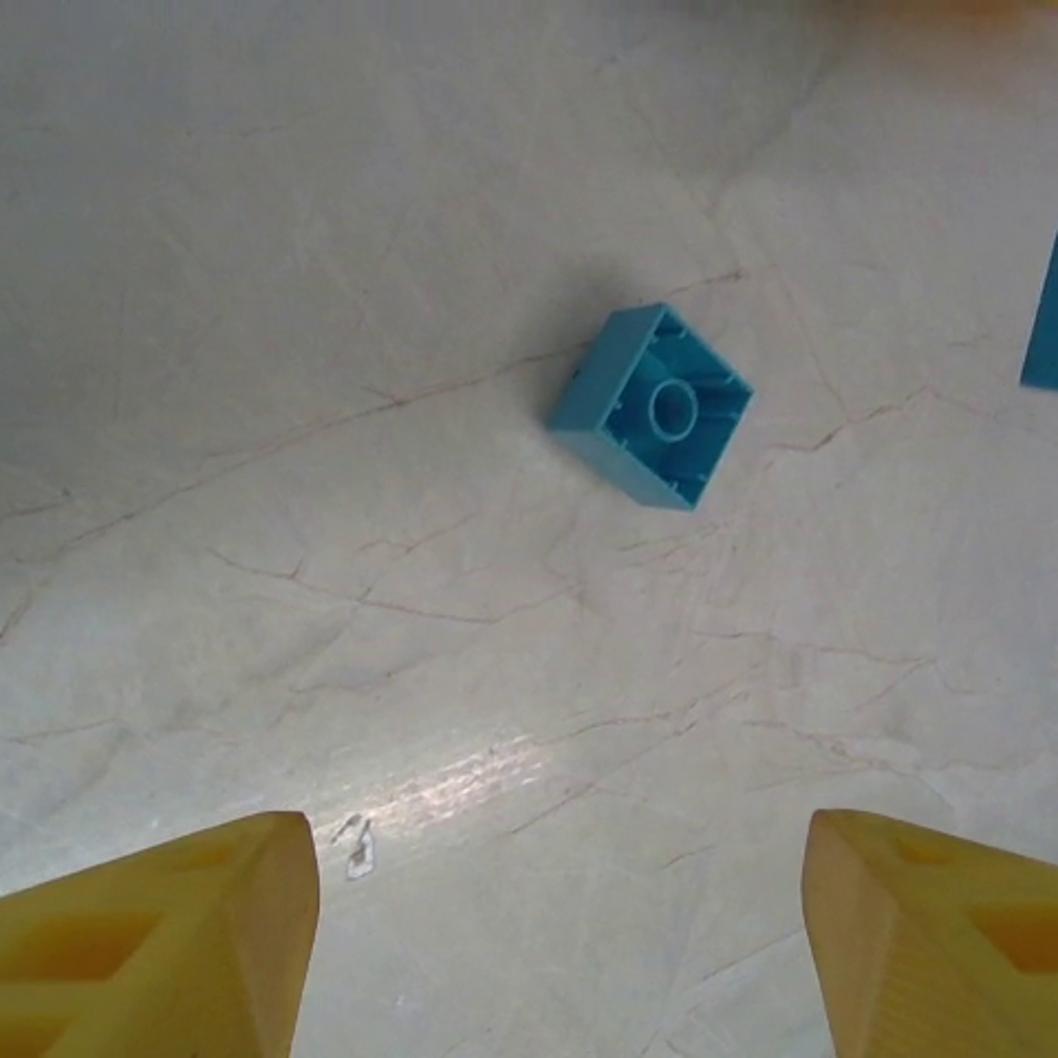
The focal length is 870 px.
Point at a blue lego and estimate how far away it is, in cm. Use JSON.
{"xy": [649, 408], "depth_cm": 17.8}
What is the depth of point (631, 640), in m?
0.209
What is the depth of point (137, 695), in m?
0.151
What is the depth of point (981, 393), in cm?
27.6
